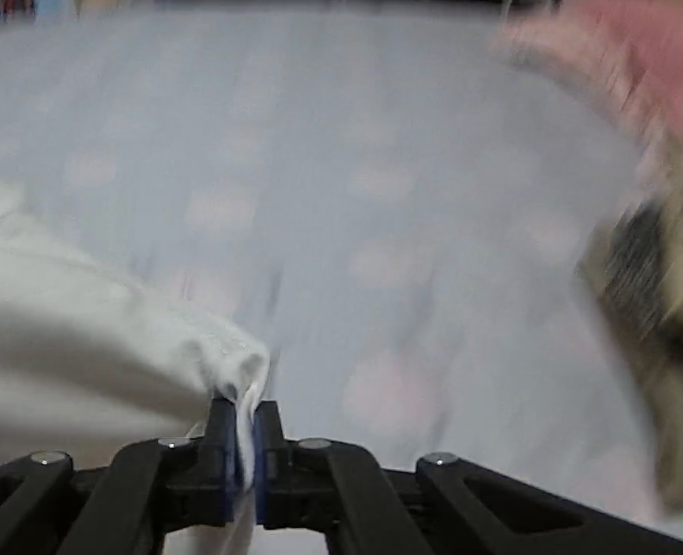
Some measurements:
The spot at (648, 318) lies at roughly 39 cm from the camera.
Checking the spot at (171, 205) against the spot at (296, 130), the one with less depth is the spot at (171, 205).
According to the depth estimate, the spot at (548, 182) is 69 cm from the camera.
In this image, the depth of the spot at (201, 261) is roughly 52 cm.
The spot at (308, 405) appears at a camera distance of 40 cm.
